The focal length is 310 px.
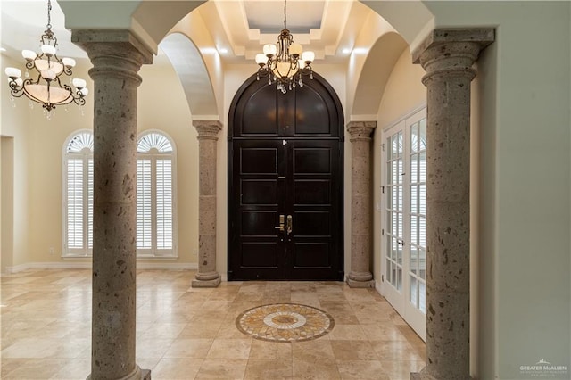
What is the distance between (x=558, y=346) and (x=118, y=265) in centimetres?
303

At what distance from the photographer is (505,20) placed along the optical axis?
2.09 m

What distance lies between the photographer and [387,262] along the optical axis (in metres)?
4.83

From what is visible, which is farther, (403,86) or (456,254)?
(403,86)

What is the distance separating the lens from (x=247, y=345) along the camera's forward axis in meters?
3.31

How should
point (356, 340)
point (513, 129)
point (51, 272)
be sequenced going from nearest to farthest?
point (513, 129) < point (356, 340) < point (51, 272)

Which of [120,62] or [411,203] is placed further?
[411,203]

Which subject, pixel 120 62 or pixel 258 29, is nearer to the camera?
pixel 120 62

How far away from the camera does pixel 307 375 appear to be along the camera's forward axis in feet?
9.09

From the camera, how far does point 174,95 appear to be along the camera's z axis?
21.9 feet

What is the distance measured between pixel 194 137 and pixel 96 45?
457 centimetres

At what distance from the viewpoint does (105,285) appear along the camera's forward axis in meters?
2.20

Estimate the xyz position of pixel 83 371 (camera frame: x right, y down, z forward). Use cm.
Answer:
(-185, 166, 286)

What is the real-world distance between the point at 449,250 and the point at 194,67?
405 cm

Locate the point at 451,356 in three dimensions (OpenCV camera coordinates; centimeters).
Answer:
(115, 115, 216)

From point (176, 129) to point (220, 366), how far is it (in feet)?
16.7

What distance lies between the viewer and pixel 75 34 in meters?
2.16

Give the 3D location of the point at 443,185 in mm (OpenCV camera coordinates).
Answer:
(1108, -28, 2184)

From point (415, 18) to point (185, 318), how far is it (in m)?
4.12

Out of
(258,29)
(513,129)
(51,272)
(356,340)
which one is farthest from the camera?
(51,272)

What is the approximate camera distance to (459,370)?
7.06 ft

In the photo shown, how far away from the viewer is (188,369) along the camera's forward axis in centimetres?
287

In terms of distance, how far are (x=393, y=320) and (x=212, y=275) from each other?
303 cm
